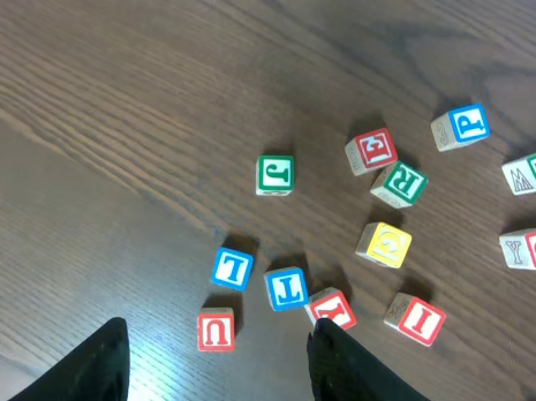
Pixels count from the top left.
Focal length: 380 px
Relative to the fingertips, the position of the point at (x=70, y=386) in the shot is lower.
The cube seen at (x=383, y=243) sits 10 inches from the gripper's fingertips.
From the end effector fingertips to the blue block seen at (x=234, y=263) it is 9 inches.
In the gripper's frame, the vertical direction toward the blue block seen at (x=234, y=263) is down.
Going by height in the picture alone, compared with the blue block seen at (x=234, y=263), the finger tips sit lower.
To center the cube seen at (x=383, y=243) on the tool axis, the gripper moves 5 inches right and 4 inches down.
